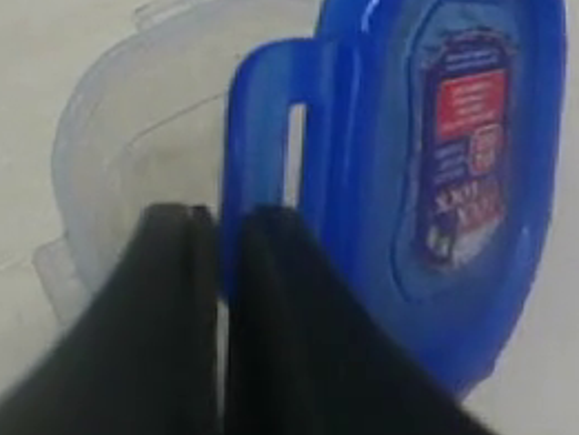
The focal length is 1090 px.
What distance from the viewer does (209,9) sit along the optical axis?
226mm

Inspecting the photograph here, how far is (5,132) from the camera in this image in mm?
390

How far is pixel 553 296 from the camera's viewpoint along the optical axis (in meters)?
0.377

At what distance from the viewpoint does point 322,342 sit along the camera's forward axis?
0.302ft

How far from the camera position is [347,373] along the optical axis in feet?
0.286

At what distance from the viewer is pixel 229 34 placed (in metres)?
0.236

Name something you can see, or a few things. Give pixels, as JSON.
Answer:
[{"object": "lid", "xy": [453, 140]}]

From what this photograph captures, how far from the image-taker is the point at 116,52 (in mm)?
220

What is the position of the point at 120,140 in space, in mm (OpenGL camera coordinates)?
(-39, 17, -249)

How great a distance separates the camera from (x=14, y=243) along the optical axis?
377 mm
